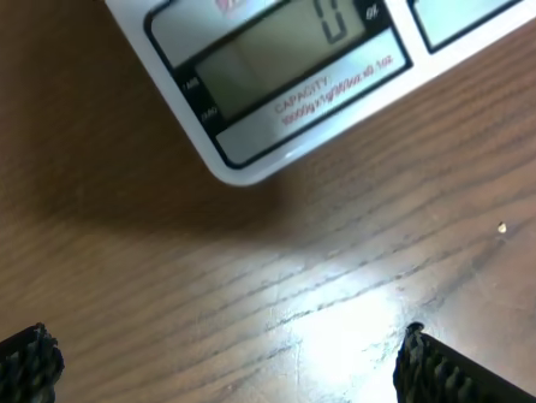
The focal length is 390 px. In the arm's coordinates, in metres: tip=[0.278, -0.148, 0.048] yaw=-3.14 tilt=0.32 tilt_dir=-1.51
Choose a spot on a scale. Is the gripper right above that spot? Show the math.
Scale: pixel (239, 167)
Where the gripper would land: (230, 283)
Offset right in the image ≈ 0.003 m
Offset up in the image ≈ 0.045 m
Image right, in the arm's axes = (cos(yaw), sin(yaw)) = (cos(-3.14), sin(-3.14)) = (-1.000, -0.002)
Image up, in the arm's axes = (-sin(yaw), cos(yaw)) = (0.002, -1.000)
Move = offset right * image right + offset up * image up = 0.003 * (-1.000, -0.002) + 0.045 * (0.002, -1.000) = (-0.003, -0.045) m
New position = tip + move = (0.278, -0.148) + (-0.003, -0.045) = (0.275, -0.193) m
Length of the move = sqrt((-0.003)^2 + (-0.045)^2) = 0.045 m
Lined up (within 0.02 m)? 0.045 >= 0.02, so no
